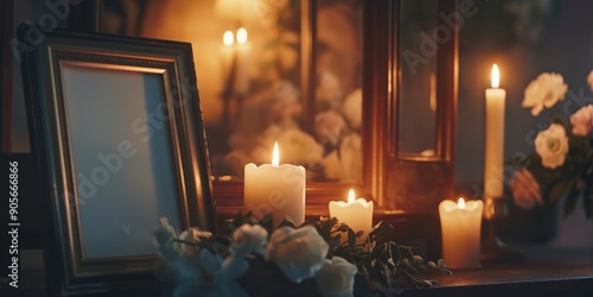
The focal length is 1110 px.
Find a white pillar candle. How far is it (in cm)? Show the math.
Pixel: (495, 138)
Opposite edges: (492, 197), (495, 64)
Size in the image = sqrt((495 - 492)^2 + (197 - 64)^2) = 133 px
Real size ≈ 19.1 cm
Depth = focal length * real size / size in the image = 1110 * 19.1 / 133 = 159.4 cm
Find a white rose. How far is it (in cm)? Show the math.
Pixel: (297, 252)
Opposite edges: (268, 245), (324, 258)
Size in the image = sqrt((324 - 268)^2 + (258 - 245)^2) = 57 px
Real size ≈ 6.1 cm
Depth = focal length * real size / size in the image = 1110 * 6.1 / 57 = 118.8 cm
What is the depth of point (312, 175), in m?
1.508
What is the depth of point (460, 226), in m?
1.523
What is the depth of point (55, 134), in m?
1.244
